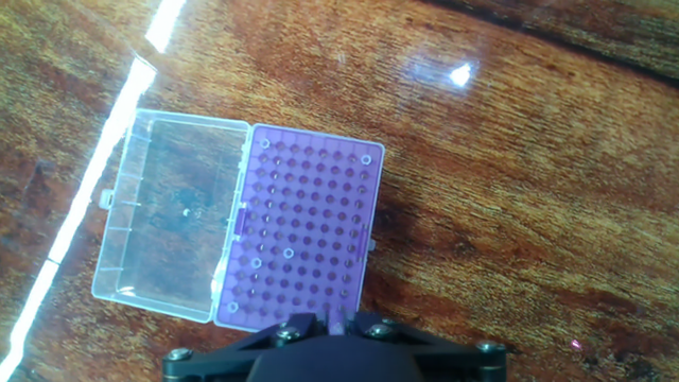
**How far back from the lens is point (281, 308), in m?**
0.278 metres

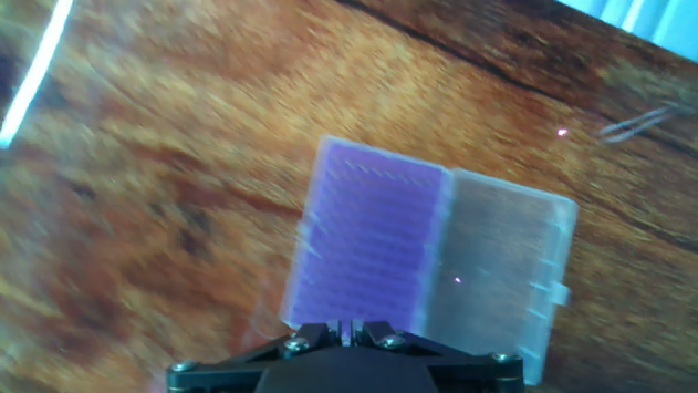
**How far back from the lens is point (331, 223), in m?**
0.324 metres

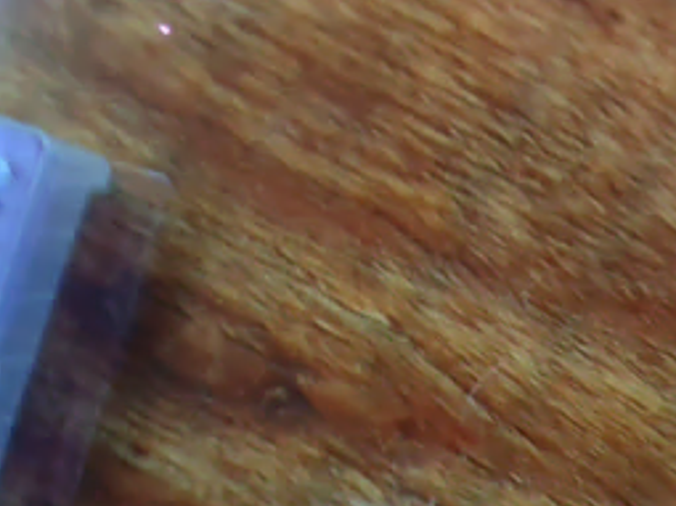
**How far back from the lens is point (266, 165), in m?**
0.343 metres

